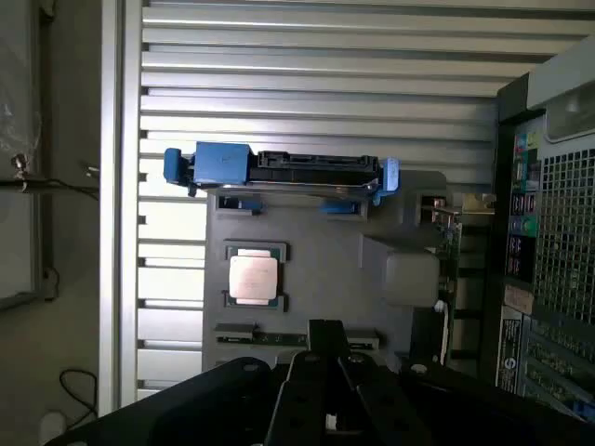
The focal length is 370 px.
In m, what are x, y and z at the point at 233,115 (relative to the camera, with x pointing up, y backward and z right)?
(0.104, -0.341, -0.059)

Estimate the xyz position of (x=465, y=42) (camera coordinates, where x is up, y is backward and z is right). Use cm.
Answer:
(17.0, -33.1, 15.4)

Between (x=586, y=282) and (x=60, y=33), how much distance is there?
155.9cm

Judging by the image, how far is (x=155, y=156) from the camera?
0.34 metres

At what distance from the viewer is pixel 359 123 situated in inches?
13.34

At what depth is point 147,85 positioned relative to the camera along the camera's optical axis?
0.34 m

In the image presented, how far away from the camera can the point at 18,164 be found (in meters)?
0.53

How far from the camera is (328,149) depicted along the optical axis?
0.34 meters

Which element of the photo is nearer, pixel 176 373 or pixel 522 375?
pixel 522 375

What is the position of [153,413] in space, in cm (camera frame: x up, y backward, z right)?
(-4.1, -8.0, -3.1)

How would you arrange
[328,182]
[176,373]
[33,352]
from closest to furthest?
1. [328,182]
2. [176,373]
3. [33,352]

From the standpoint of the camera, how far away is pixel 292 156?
0.605 ft

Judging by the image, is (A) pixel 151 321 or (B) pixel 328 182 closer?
(B) pixel 328 182

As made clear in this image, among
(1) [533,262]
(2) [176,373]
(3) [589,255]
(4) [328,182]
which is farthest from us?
(2) [176,373]

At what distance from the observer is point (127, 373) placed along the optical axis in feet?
1.16

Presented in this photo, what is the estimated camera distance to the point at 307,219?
0.33 m

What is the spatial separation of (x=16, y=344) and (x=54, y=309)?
187 millimetres

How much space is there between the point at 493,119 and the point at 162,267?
1.111 ft

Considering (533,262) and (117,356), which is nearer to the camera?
(533,262)

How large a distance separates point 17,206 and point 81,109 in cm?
37.7

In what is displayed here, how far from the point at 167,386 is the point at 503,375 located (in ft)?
1.03

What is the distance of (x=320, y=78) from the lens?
338mm

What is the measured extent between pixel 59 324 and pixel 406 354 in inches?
51.93
